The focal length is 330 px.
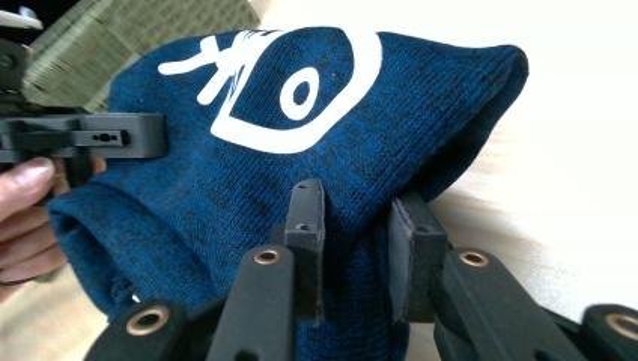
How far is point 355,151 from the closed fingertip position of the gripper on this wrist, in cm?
2.8

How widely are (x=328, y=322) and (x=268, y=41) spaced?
11.0cm

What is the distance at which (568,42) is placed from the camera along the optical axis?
0.576 feet

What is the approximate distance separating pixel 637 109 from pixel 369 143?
0.136 metres

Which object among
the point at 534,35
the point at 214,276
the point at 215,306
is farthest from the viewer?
the point at 534,35

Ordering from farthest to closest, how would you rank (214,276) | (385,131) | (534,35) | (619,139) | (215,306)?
(534,35) > (619,139) > (214,276) > (385,131) > (215,306)

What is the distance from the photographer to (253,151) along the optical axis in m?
0.124

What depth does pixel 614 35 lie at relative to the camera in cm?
16.5

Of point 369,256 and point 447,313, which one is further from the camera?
point 369,256

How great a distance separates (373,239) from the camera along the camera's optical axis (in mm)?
90

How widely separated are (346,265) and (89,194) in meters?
0.154

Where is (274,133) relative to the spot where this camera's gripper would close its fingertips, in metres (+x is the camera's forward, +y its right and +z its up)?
(0.008, -0.025, 0.024)

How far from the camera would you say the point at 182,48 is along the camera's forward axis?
0.639 ft

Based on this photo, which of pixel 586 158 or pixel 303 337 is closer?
pixel 303 337

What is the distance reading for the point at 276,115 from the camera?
0.122 metres

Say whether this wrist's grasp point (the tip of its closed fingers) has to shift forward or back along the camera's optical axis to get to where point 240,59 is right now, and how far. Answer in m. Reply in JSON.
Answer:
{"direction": "forward", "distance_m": 0.046}

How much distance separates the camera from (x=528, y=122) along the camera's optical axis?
16.0cm

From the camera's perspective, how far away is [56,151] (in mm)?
166

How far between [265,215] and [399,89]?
5.4cm

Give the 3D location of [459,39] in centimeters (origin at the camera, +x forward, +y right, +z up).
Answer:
(21.9, 9.5, 9.5)

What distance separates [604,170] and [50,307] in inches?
15.93

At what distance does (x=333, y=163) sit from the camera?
3.64 inches

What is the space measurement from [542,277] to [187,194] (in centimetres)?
14.4

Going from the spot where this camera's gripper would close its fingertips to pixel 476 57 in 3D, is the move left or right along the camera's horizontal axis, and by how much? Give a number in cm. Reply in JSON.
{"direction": "right", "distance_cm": 3.0}

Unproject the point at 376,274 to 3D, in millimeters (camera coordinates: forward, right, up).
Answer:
(87, 16, -25)

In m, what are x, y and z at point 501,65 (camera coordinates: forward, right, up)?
(0.078, 0.044, 0.028)

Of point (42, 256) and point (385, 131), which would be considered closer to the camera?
point (385, 131)
